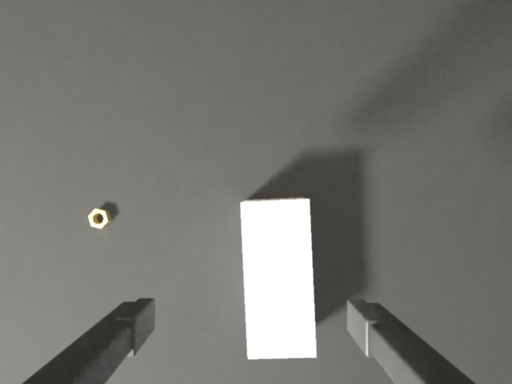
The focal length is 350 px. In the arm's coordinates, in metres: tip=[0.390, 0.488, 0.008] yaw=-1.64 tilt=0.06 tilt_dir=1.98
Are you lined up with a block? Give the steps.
Block: at (278, 278)
Where the gripper would land: (257, 275)
Error right in the picture: about 0.013 m
Error up in the picture: about -0.002 m
Picture right, in the arm's axes = (cos(yaw), sin(yaw)) = (cos(-1.64), sin(-1.64)) = (-0.069, -0.998)
Picture up, in the arm's axes = (-sin(yaw), cos(yaw)) = (0.998, -0.069)
Move = error right * picture right + error up * picture up = 0.013 * (-0.069, -0.998) + (-0.002) * (0.998, -0.069) = (-0.003, -0.013) m
New position = tip + move = (0.390, 0.488) + (-0.003, -0.013) = (0.387, 0.475) m
Distance to move = sqrt((-0.003)^2 + (-0.013)^2) = 0.013 m
Lined up (within 0.02 m)? 0.013 < 0.02, so yes
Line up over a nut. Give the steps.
Nut: at (94, 220)
Where the gripper would land: (257, 275)
Error right in the picture: about -0.122 m
Error up in the picture: about 0.030 m
Picture right, in the arm's axes = (cos(yaw), sin(yaw)) = (cos(-1.64), sin(-1.64)) = (-0.069, -0.998)
Picture up, in the arm's axes = (-sin(yaw), cos(yaw)) = (0.998, -0.069)
Move = error right * picture right + error up * picture up = -0.122 * (-0.069, -0.998) + 0.030 * (0.998, -0.069) = (0.038, 0.120) m
New position = tip + move = (0.390, 0.488) + (0.038, 0.120) = (0.428, 0.608) m
Distance to move = sqrt(0.038^2 + 0.120^2) = 0.126 m
Lined up already (within 0.02 m)? 0.126 >= 0.02, so no
